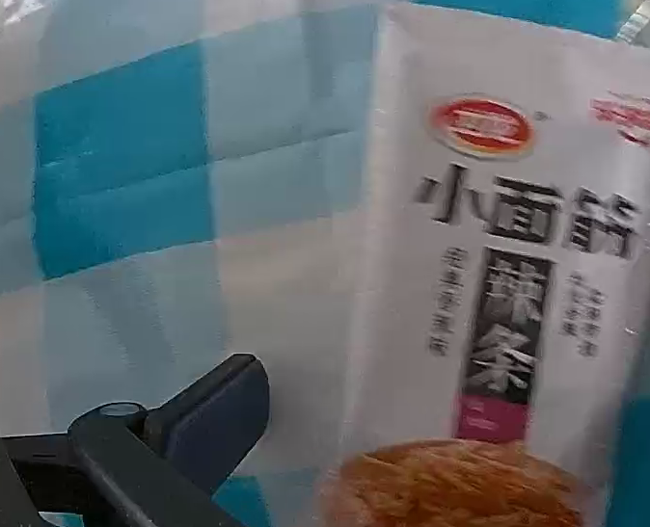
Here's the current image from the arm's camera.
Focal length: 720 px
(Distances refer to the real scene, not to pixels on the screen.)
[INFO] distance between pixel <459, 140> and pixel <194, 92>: 2.9 in
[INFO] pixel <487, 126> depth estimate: 5.5 in
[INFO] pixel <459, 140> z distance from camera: 5.6 in
